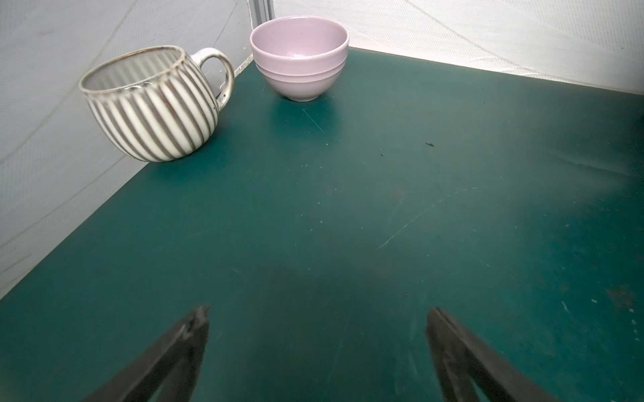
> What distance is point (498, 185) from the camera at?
213 millimetres
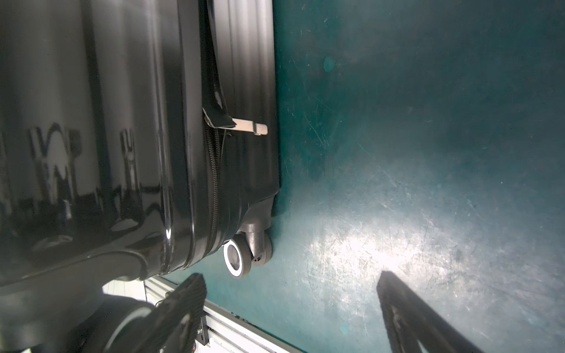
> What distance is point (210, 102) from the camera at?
174 millimetres
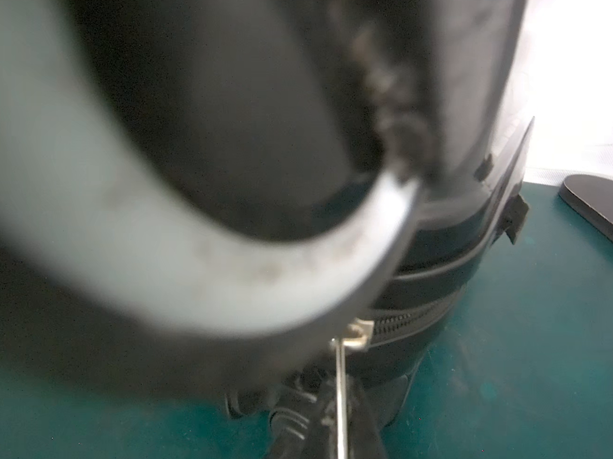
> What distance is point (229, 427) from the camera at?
208 millimetres
